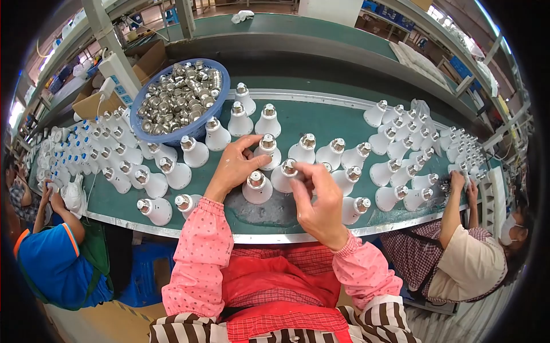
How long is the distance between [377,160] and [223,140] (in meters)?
0.414

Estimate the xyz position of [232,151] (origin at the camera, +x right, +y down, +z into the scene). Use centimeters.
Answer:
(-7.4, -4.4, 33.2)

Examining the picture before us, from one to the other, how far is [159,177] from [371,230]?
0.528 meters

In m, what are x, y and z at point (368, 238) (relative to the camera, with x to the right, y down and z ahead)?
(0.533, 0.349, 0.809)

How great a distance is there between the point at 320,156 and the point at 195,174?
29.9 centimetres

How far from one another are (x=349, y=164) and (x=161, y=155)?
44.8 cm

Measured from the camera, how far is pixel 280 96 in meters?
0.484

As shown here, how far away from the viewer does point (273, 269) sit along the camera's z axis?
458mm

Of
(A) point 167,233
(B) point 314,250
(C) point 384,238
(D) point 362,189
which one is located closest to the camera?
(A) point 167,233

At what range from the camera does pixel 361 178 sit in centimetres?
41.6

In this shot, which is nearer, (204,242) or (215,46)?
(204,242)

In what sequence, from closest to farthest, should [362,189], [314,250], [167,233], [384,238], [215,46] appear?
[167,233] → [362,189] → [314,250] → [215,46] → [384,238]

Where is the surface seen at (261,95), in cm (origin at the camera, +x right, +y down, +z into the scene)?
(-2.9, -23.3, 48.3)

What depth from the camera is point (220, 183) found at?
30.5cm

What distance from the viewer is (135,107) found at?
34.2 centimetres

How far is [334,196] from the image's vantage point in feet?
0.752

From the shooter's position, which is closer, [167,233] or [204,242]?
[204,242]

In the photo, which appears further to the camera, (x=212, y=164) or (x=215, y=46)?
(x=215, y=46)

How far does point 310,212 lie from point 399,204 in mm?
329

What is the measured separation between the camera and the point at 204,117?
1.100 feet

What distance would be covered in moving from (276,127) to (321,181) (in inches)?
9.07

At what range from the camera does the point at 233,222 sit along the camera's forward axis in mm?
358

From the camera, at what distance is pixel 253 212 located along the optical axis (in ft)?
1.206
